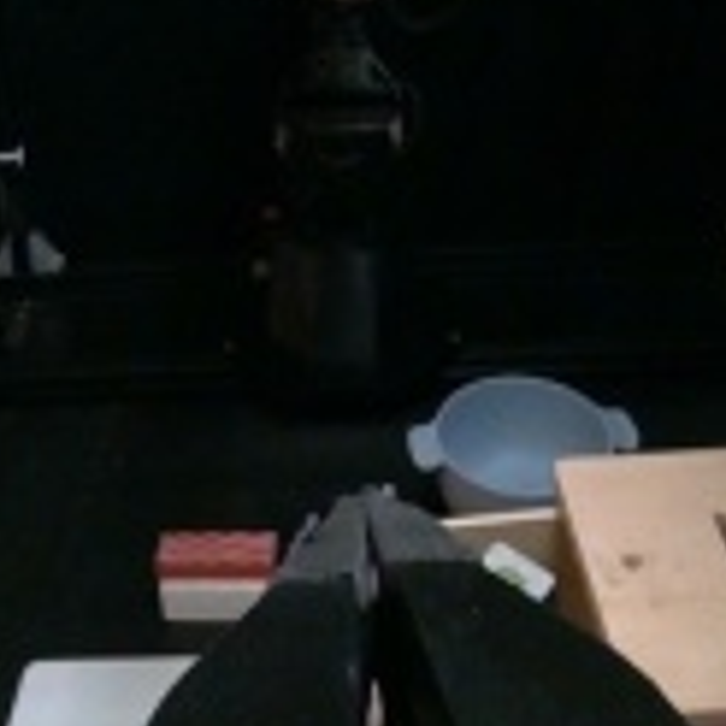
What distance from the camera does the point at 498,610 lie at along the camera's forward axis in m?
0.10

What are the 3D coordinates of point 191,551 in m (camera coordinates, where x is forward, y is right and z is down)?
(0.580, -0.109, 0.090)

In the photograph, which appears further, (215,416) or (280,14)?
(280,14)

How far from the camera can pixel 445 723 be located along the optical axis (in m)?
0.09

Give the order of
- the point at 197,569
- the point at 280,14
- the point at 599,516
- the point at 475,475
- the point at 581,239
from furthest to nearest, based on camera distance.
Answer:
the point at 581,239
the point at 280,14
the point at 475,475
the point at 197,569
the point at 599,516

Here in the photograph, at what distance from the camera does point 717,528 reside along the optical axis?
18.39 inches

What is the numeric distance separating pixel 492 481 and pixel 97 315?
1.298 feet

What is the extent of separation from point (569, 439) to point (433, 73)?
35.2 centimetres

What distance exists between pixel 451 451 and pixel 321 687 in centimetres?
59.3

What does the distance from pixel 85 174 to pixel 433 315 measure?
1.198ft

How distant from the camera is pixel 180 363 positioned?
30.79 inches

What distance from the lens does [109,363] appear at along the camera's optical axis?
0.79m

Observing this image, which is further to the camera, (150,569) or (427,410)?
(427,410)

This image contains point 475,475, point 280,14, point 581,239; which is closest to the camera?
point 475,475

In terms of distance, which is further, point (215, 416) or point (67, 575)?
point (215, 416)

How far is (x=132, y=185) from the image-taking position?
36.20 inches

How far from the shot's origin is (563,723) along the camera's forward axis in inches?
3.16

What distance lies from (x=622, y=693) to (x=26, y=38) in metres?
0.89

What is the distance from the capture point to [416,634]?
101mm

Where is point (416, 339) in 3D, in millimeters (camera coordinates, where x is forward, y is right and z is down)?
(780, 44, -14)

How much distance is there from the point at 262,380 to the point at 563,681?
0.68m

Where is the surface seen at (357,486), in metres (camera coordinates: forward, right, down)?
(0.676, -0.005, 0.068)

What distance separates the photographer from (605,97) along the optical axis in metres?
0.93
